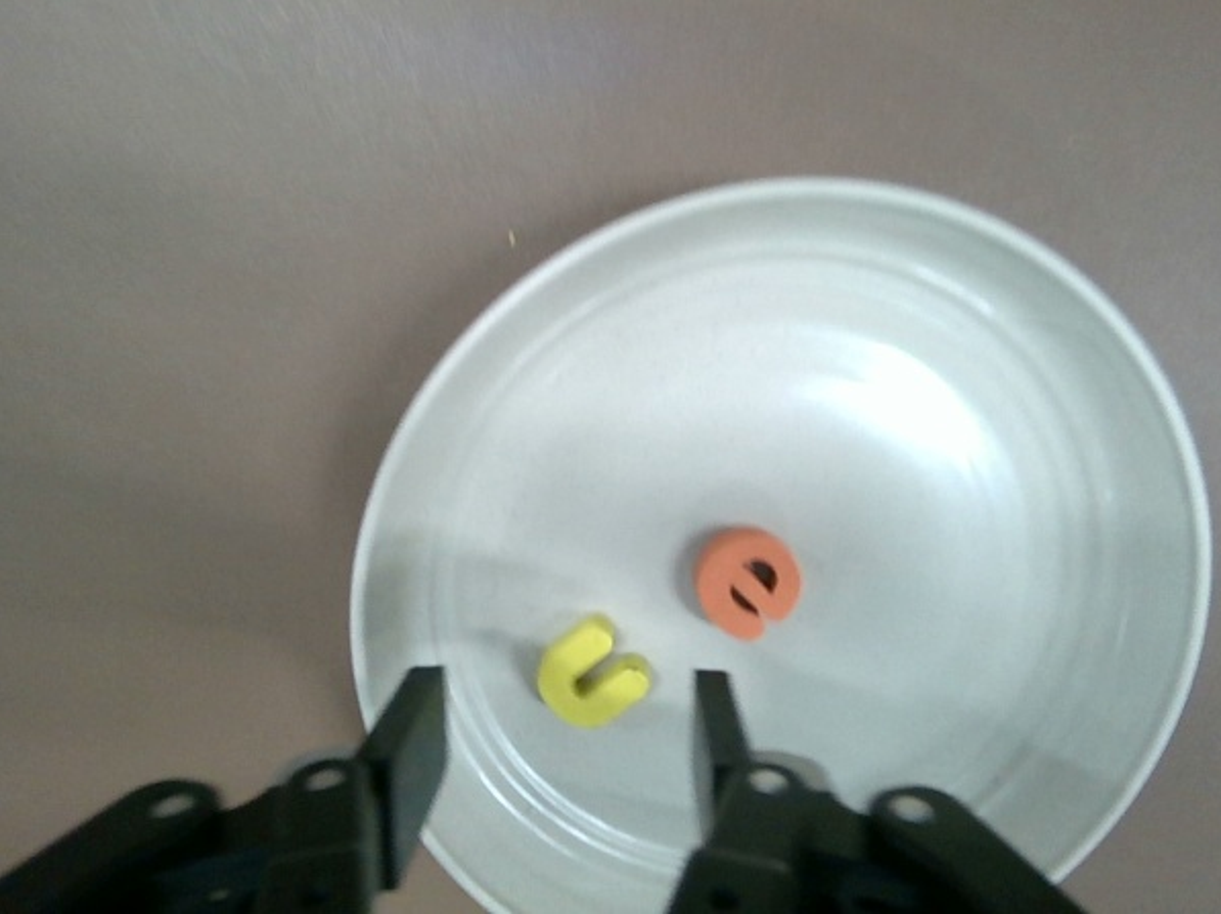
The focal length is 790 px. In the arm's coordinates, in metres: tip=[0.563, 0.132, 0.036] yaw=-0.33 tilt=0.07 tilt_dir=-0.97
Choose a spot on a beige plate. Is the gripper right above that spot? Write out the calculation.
Beige plate: at (886, 403)
Where the gripper would land: (572, 652)
Gap right in the picture: about 0.077 m
Gap up in the picture: about 0.059 m
Picture right, in the arm's axes = (cos(yaw), sin(yaw)) = (cos(-0.33), sin(-0.33)) = (0.946, -0.324)
Picture up, in the arm's axes = (-sin(yaw), cos(yaw)) = (0.324, 0.946)
Move = gap right * picture right + gap up * picture up = 0.077 * (0.946, -0.324) + 0.059 * (0.324, 0.946) = (0.092, 0.031) m
Target = tip + move = (0.563, 0.132) + (0.092, 0.031) = (0.655, 0.163) m
Length of the move = sqrt(0.092^2 + 0.031^2) = 0.097 m
Lined up (within 0.02 m)? 0.097 >= 0.02, so no
